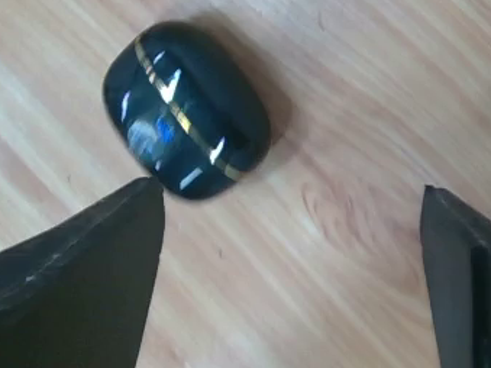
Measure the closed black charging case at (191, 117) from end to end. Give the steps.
True size ≈ 5.2 cm
Edge pixels: (132, 40), (240, 182)
Size in the image = √((240 - 132)² + (182 - 40)²) = 178 px
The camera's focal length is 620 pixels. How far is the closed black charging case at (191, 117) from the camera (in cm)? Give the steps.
Distance = focal length × true size / size in the image = 620 × 5.2 / 178 = 18.1 cm
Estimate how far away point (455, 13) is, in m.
0.165
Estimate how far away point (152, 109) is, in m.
0.181
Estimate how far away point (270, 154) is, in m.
0.199
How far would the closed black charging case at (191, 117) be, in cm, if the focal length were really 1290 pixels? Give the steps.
Distance = focal length × true size / size in the image = 1290 × 5.2 / 178 = 37.7 cm
